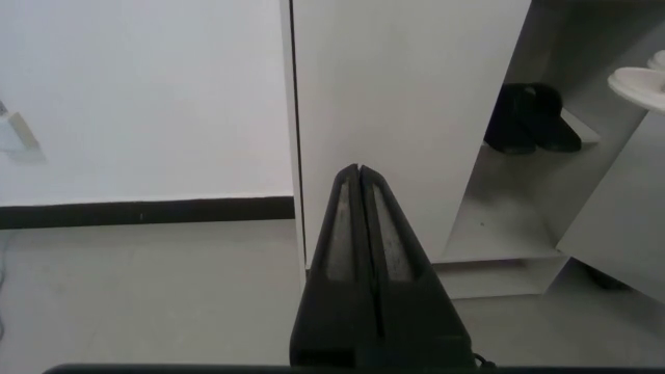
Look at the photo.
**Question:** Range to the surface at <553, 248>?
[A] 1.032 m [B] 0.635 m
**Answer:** [B] 0.635 m

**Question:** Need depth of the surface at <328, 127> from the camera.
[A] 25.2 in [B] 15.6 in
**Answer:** [B] 15.6 in

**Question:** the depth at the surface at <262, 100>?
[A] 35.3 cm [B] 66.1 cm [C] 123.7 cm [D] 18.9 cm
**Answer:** [B] 66.1 cm

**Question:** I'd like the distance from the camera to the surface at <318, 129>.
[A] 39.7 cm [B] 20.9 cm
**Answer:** [A] 39.7 cm

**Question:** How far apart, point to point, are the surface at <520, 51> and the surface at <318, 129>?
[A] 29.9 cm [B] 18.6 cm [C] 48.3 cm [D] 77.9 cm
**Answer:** [C] 48.3 cm

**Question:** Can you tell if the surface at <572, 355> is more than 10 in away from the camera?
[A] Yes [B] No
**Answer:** [A] Yes

